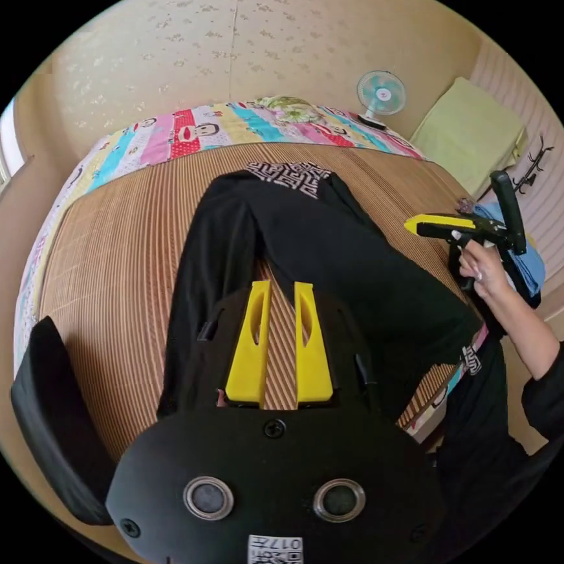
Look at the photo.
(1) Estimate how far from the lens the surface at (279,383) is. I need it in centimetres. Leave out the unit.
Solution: 21.2
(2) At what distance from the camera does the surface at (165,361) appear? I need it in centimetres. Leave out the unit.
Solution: 20.4
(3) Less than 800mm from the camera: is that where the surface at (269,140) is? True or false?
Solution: True
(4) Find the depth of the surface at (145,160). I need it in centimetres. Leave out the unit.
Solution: 42.2
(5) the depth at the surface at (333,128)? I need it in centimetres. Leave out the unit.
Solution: 72.5
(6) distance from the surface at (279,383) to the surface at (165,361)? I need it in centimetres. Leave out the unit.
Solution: 15.7
